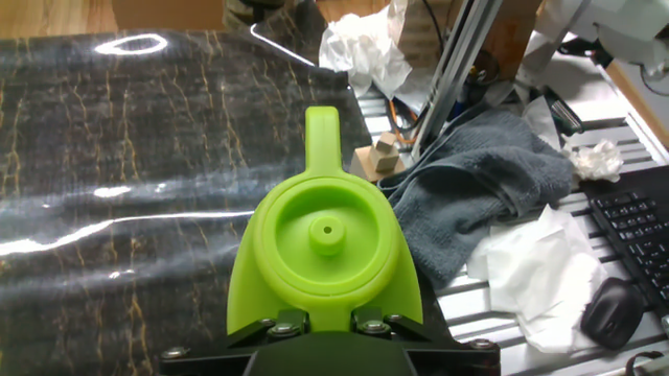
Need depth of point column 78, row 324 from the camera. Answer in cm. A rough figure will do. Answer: about 54 centimetres
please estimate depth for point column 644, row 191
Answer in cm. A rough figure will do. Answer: about 76 centimetres
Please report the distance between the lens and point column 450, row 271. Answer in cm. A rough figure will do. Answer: about 61 centimetres
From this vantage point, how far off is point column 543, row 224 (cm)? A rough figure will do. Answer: about 68 centimetres
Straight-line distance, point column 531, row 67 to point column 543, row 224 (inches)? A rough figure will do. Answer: about 13 inches
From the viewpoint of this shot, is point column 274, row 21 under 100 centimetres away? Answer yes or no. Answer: yes
